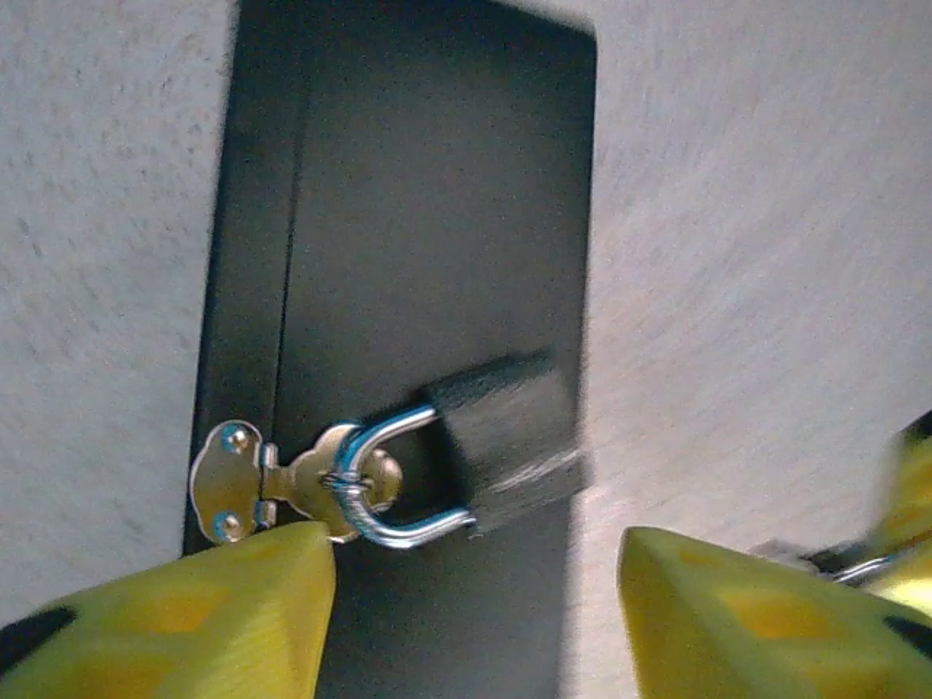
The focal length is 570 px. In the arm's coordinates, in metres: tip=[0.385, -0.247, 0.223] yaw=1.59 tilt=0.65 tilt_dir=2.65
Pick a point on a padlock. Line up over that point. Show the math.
Padlock: pixel (503, 437)
Where the gripper would land: (432, 525)
Error right in the picture ≈ 0.013 m
Error up in the picture ≈ 0.018 m
Picture right, in the arm's axes = (cos(yaw), sin(yaw)) = (cos(1.59), sin(1.59)) = (-0.019, 1.000)
Picture up, in the arm's axes = (-sin(yaw), cos(yaw)) = (-1.000, -0.019)
Move = error right * picture right + error up * picture up = 0.013 * (-0.019, 1.000) + 0.018 * (-1.000, -0.019) = (-0.018, 0.013) m
New position = tip + move = (0.385, -0.247) + (-0.018, 0.013) = (0.367, -0.234) m
Length of the move = sqrt((-0.018)^2 + 0.013^2) = 0.022 m
Already lined up (within 0.02 m)? 0.022 >= 0.02, so no
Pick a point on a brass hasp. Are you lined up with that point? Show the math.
Brass hasp: pixel (241, 474)
Where the gripper would land: (432, 525)
Error right in the picture ≈ -0.038 m
Error up in the picture ≈ 0.011 m
Picture right, in the arm's axes = (cos(yaw), sin(yaw)) = (cos(1.59), sin(1.59)) = (-0.019, 1.000)
Picture up, in the arm's axes = (-sin(yaw), cos(yaw)) = (-1.000, -0.019)
Move = error right * picture right + error up * picture up = -0.038 * (-0.019, 1.000) + 0.011 * (-1.000, -0.019) = (-0.010, -0.038) m
New position = tip + move = (0.385, -0.247) + (-0.010, -0.038) = (0.375, -0.285) m
Length of the move = sqrt((-0.010)^2 + (-0.038)^2) = 0.039 m
Lined up (within 0.02 m)? 0.039 >= 0.02, so no
